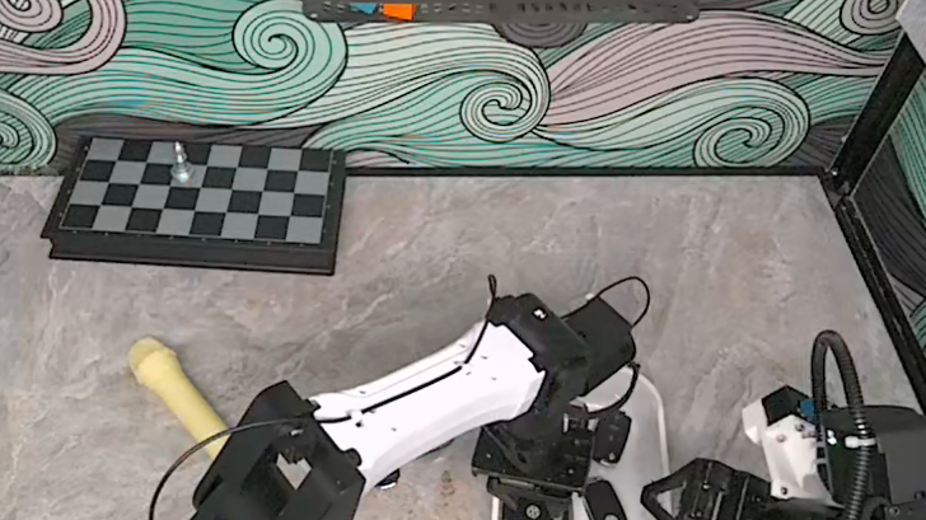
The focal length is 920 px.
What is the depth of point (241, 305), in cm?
110.2
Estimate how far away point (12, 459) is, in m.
0.972
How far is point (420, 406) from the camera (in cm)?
62.2
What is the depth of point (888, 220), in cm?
119.2
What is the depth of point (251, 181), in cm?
117.8
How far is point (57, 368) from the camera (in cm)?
104.3
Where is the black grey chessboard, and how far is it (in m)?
(125, 198), 1.155 m
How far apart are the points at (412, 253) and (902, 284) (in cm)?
62.1
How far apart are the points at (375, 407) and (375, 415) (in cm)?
0.5
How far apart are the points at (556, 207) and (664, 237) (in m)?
0.140
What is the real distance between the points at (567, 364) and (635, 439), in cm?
34.2
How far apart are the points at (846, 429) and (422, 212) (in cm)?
66.3
